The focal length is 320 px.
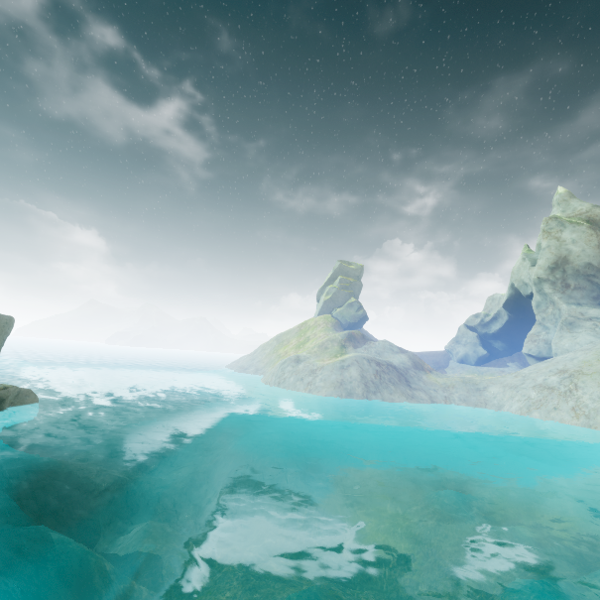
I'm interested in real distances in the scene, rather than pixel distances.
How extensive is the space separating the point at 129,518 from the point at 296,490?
11.4 meters

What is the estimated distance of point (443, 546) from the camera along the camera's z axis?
1768cm

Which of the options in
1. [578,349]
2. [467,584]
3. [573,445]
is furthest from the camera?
[578,349]

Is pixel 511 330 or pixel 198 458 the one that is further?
pixel 511 330

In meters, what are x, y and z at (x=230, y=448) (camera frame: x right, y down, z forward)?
(-6.03, 12.92, 27.39)

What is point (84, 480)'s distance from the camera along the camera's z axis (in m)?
21.8

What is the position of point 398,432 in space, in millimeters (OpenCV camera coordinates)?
(8447, 11549, 27645)

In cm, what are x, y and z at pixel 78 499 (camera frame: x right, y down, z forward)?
(-1466, 1324, 2080)

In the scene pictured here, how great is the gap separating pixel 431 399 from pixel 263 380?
824 inches

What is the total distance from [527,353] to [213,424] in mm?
43846

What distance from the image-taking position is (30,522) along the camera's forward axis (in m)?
14.1

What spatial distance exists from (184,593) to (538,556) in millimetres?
16744

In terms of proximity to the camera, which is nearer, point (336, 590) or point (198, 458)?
point (336, 590)

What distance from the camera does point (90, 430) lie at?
41.1 meters

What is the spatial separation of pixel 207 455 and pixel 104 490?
345 inches

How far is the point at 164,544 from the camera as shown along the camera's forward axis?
16846 millimetres

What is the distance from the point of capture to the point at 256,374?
55720mm

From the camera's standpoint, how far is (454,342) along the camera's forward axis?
2460 inches

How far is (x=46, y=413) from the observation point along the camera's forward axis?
144 feet

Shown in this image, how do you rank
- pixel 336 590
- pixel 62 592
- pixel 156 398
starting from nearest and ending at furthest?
pixel 62 592, pixel 336 590, pixel 156 398

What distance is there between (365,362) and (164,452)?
914 inches

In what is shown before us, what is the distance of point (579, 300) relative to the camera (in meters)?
42.8

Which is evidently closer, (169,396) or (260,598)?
(260,598)
